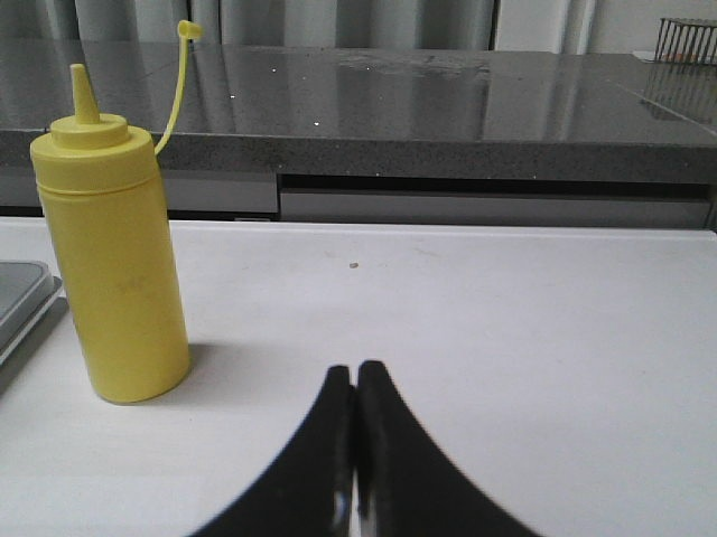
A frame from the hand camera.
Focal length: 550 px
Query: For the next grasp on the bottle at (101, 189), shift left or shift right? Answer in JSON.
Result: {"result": "left"}
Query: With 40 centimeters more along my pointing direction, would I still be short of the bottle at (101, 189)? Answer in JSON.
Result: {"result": false}
